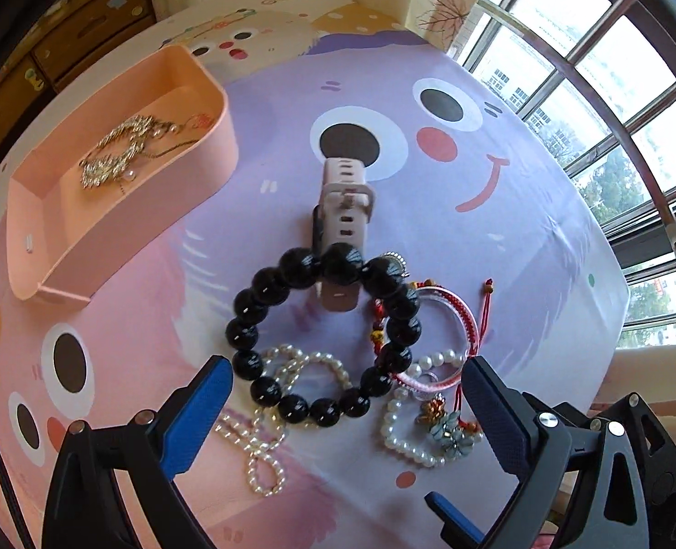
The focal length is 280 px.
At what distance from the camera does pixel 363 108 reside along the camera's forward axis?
0.184 metres

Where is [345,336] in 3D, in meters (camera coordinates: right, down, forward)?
(0.004, 0.033, 0.147)

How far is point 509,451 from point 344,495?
0.112m

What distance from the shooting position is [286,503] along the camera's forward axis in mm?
121

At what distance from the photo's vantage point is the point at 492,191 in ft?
0.598

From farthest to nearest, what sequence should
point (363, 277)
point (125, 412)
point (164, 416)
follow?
point (125, 412) → point (363, 277) → point (164, 416)

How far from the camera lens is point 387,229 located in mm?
164

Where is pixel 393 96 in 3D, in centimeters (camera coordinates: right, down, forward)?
(4.4, -14.4, 19.1)

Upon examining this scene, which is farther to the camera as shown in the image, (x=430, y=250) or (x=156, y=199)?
(x=430, y=250)

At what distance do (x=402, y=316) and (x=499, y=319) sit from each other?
95mm

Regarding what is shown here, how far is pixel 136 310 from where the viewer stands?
135 millimetres

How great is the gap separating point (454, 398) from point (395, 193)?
131 mm

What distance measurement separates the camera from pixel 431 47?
0.221 metres

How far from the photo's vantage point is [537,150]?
8.07 inches

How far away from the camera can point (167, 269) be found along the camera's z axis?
143 millimetres

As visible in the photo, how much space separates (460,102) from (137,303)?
29.4cm

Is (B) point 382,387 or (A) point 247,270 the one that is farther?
(A) point 247,270

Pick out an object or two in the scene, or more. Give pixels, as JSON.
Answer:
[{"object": "black bead bracelet", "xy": [322, 335]}]
